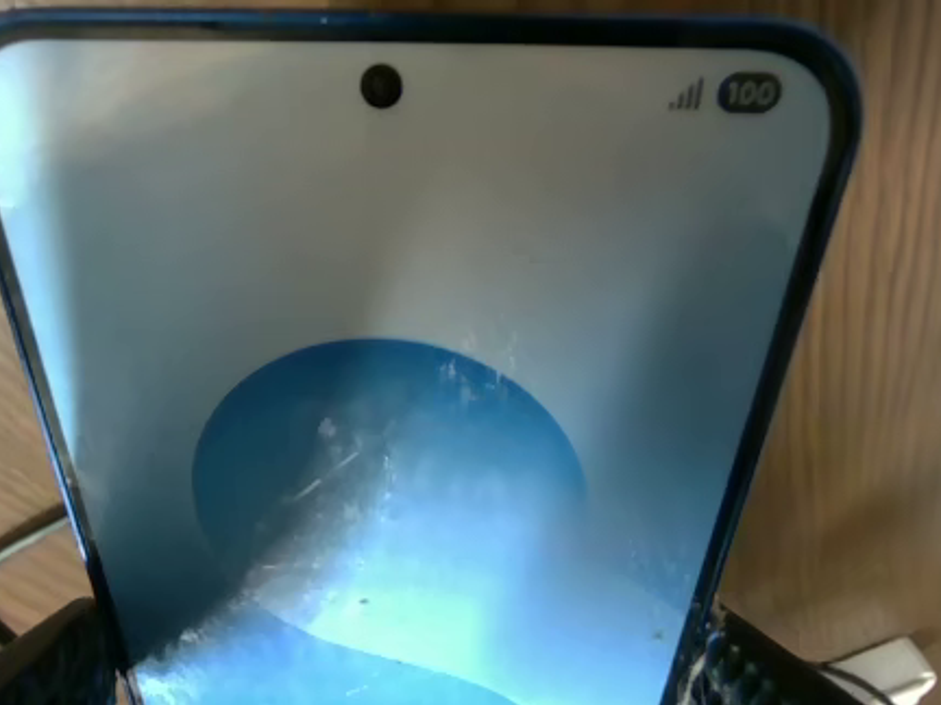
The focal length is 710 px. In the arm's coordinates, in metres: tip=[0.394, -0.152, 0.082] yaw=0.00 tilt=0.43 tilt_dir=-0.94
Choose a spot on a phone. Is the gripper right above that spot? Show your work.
Phone: pixel (399, 327)
Going straight down, the gripper lands at: (397, 642)
Error right in the image: about 0.003 m
Error up in the image: about 0.049 m
Image right, in the arm's axes = (cos(yaw), sin(yaw)) = (cos(0.00), sin(0.00)) = (1.000, 0.000)
Image up, in the arm's axes = (-sin(yaw), cos(yaw)) = (0.000, 1.000)
Move = error right * image right + error up * image up = 0.003 * (1.000, 0.000) + 0.049 * (0.000, 1.000) = (0.003, 0.049) m
Target = tip + move = (0.394, -0.152) + (0.003, 0.049) = (0.397, -0.103) m
Distance to move = sqrt(0.003^2 + 0.049^2) = 0.049 m
Lined up (within 0.02 m)? 0.049 >= 0.02, so no
